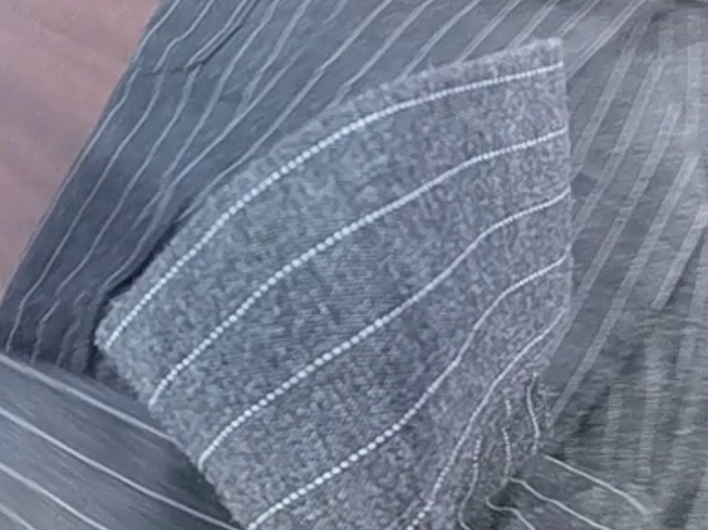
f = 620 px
* **the spot at [549, 375] depth value (metres):** 0.180
* **the spot at [557, 364] distance from lens (metres):** 0.181
* **lens-to-spot at [53, 329] distance (metres):** 0.196
* **the spot at [145, 234] to the spot at [549, 375] dist (metres):** 0.139
